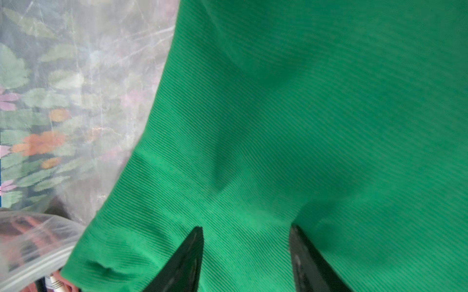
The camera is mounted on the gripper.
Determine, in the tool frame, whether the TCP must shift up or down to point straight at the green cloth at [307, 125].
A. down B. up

B

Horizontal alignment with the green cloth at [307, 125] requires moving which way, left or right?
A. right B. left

A

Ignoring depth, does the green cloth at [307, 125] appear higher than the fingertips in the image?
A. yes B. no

A

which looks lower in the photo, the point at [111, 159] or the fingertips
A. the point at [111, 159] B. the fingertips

B

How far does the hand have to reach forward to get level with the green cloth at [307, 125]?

1.6 centimetres

